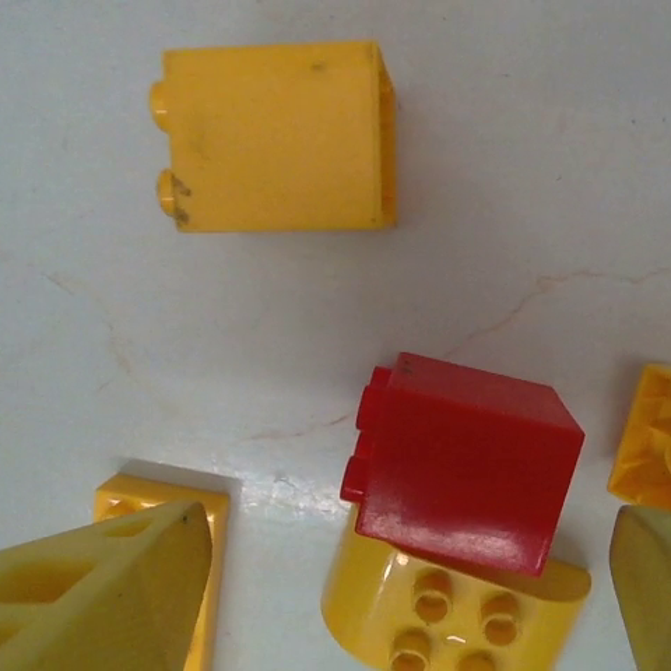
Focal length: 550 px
Q: If the red lego at (460, 467) drifted to the right in the image, would it gain clearance from the yellow-orange lego block at (281, 132)?
A: yes
Q: Looking from the bottom of the picture upward, is the yellow-orange lego block at (281, 132) seen earlier than the yellow brick at (125, 495)?
A: no
Q: If a wiper moved rightward across the whole photo, which would it pass later, the yellow lego at (401, 611) or the yellow brick at (125, 495)?
A: the yellow lego
Q: If a waterline drawn on the image rose steadily from its bottom edge, which of the red lego at (460, 467) or the yellow-orange lego block at (281, 132) would it reach first?
A: the red lego
Q: When the yellow-orange lego block at (281, 132) and the yellow brick at (125, 495) are slid together sideways, which edge of the yellow-orange lego block at (281, 132) makes contact, left or right?
A: left
